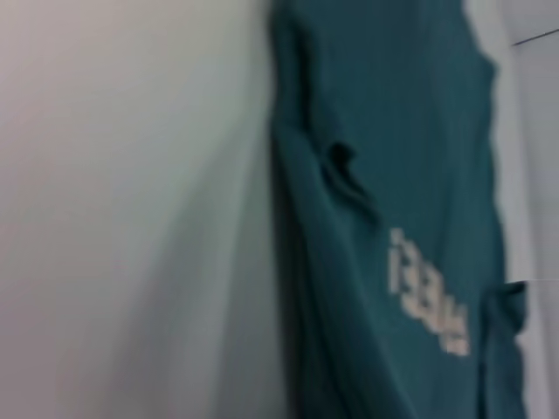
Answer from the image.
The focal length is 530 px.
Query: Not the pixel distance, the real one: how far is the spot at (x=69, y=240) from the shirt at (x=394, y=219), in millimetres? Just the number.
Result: 264
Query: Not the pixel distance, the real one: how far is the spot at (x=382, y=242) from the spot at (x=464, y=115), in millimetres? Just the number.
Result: 328
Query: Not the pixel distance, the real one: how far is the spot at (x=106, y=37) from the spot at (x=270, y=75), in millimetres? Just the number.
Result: 101
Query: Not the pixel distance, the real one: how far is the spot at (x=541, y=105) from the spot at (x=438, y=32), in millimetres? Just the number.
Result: 593
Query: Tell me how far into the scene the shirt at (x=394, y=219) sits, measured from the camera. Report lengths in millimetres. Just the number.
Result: 374
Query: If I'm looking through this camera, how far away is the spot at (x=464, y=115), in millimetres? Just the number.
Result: 611
